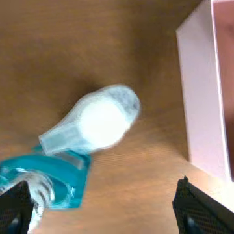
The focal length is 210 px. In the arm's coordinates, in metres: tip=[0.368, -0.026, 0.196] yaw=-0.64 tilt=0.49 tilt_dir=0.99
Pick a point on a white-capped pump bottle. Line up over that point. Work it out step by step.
White-capped pump bottle: pixel (100, 120)
Going straight down, the gripper lands at: (108, 145)
Offset right in the image ~ -0.002 m
Offset up in the image ~ 0.033 m
Image right, in the arm's axes = (cos(yaw), sin(yaw)) = (cos(-0.64), sin(-0.64)) = (0.802, -0.597)
Image up, in the arm's axes = (-sin(yaw), cos(yaw)) = (0.597, 0.802)
Move = offset right * image right + offset up * image up = -0.002 * (0.802, -0.597) + 0.033 * (0.597, 0.802) = (0.018, 0.028) m
Goal = tip + move = (0.368, -0.026) + (0.018, 0.028) = (0.386, 0.002) m
Length of the move = sqrt(0.018**2 + 0.028**2) = 0.033 m
Already lined up (within 0.02 m)? 0.033 >= 0.02, so no
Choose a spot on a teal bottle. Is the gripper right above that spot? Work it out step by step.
Teal bottle: pixel (55, 178)
Going straight down, the gripper lands at: (108, 145)
Offset right in the image ~ -0.040 m
Offset up in the image ~ -0.013 m
Image right, in the arm's axes = (cos(yaw), sin(yaw)) = (cos(-0.64), sin(-0.64)) = (0.802, -0.597)
Image up, in the arm's axes = (-sin(yaw), cos(yaw)) = (0.597, 0.802)
Move = offset right * image right + offset up * image up = -0.040 * (0.802, -0.597) + (-0.013) * (0.597, 0.802) = (-0.040, 0.013) m
Goal = tip + move = (0.368, -0.026) + (-0.040, 0.013) = (0.328, -0.013) m
Length of the move = sqrt((-0.040)**2 + 0.013**2) = 0.042 m
Lined up (within 0.02 m)? 0.042 >= 0.02, so no
